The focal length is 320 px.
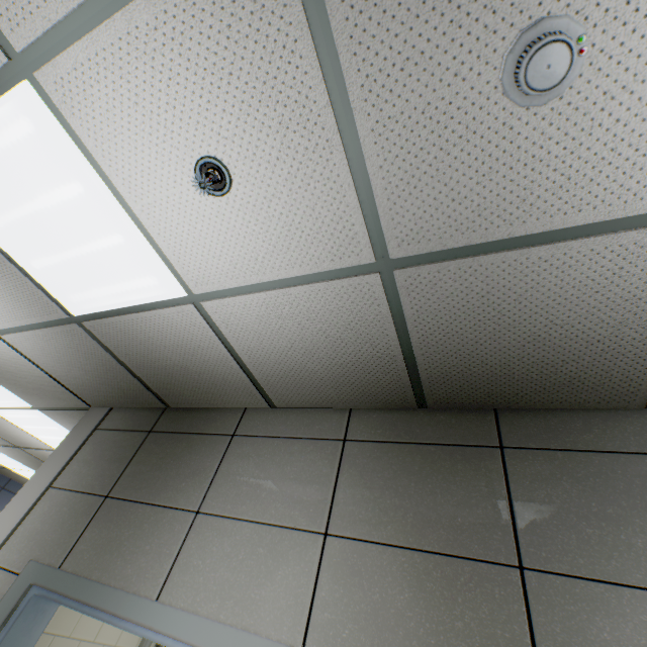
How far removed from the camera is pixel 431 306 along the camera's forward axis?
4.47 feet

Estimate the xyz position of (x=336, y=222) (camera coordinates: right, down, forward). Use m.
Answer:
(0.05, -0.37, 1.20)

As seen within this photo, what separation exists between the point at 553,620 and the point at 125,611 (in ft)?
6.11

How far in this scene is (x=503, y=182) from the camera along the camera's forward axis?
985mm

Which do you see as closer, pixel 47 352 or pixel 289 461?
pixel 289 461

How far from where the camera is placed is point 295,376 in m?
1.94

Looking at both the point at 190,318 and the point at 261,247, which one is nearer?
the point at 261,247

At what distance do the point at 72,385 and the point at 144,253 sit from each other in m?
2.03

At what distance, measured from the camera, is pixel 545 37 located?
0.71 m

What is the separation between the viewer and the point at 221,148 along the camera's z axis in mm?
1111

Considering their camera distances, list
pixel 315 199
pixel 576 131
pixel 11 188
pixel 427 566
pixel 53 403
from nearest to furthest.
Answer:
pixel 576 131 → pixel 315 199 → pixel 427 566 → pixel 11 188 → pixel 53 403

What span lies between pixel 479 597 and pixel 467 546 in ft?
0.54

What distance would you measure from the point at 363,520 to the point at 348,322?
0.95 meters

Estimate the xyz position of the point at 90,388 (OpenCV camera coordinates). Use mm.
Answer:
(-1985, 555, 2756)

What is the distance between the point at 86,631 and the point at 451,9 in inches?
172

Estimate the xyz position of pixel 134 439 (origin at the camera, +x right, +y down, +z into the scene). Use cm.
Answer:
(-148, 91, 254)

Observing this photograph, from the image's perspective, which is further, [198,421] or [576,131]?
[198,421]

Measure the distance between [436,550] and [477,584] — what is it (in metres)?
0.18

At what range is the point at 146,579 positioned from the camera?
5.55 ft

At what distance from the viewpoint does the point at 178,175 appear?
1.22 m

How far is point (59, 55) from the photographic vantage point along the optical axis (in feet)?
3.42

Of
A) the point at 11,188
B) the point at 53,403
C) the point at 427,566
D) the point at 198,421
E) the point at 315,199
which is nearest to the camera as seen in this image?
the point at 315,199

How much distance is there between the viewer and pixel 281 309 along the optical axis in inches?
62.2
